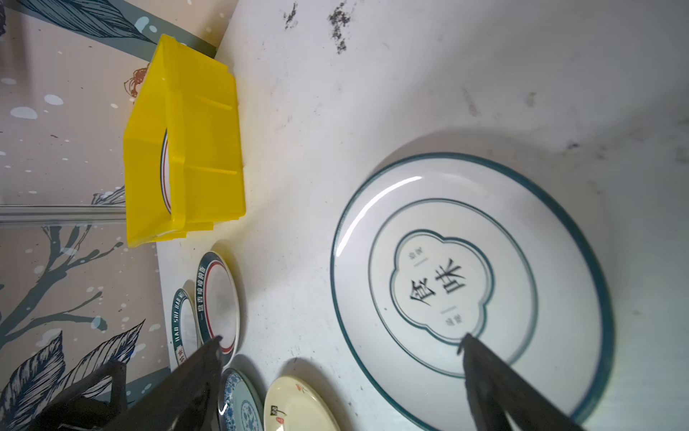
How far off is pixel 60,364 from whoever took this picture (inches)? approx. 23.1 inches
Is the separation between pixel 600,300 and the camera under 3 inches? no
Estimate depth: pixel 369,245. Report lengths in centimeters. approx. 22.1 centimeters
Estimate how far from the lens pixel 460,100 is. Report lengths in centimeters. approx. 16.9 centimeters
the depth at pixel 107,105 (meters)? approx. 0.485 meters
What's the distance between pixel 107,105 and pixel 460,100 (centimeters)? approx. 65.3 centimeters
